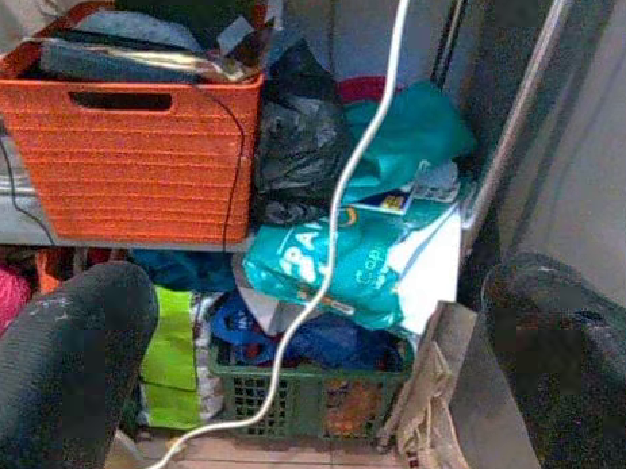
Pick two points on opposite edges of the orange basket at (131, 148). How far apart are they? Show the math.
Actual span ≈ 26.4 cm
Endpoints: (12, 136), (251, 161)
Span in the image = √((251 − 12)² + (161 − 136)²) = 240 px
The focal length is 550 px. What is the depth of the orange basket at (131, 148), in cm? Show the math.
Distance from the camera = focal length × actual span ÷ span in the image = 550 × 26.4 ÷ 240 = 60.5 cm
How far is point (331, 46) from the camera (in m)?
0.926
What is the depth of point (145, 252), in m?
0.764
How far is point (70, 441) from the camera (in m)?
0.067
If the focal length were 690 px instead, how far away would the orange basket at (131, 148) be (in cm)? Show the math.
Distance from the camera = focal length × actual span ÷ span in the image = 690 × 26.4 ÷ 240 = 75.9 cm
